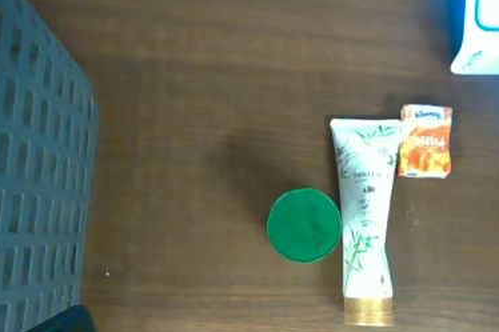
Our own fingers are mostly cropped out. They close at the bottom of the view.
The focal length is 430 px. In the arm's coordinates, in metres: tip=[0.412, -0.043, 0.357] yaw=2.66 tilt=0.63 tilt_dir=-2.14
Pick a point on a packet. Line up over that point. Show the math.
Packet: at (426, 119)
Where the gripper would land: (290, 266)
Error right in the image ≈ 0.140 m
Error up in the image ≈ 0.155 m
Image right, in the arm's axes = (cos(yaw), sin(yaw)) = (cos(2.66), sin(2.66)) = (-0.886, 0.463)
Image up, in the arm's axes = (-sin(yaw), cos(yaw)) = (-0.463, -0.886)
Move = error right × image right + error up × image up = 0.140 × (-0.886, 0.463) + 0.155 × (-0.463, -0.886) = (-0.196, -0.073) m
Target = tip + move = (0.412, -0.043) + (-0.196, -0.073) = (0.216, -0.116) m
Length of the move = √((-0.196)² + (-0.073)²) = 0.209 m
Lined up before moving (within 0.02 m)? 0.209 ≥ 0.02, so no
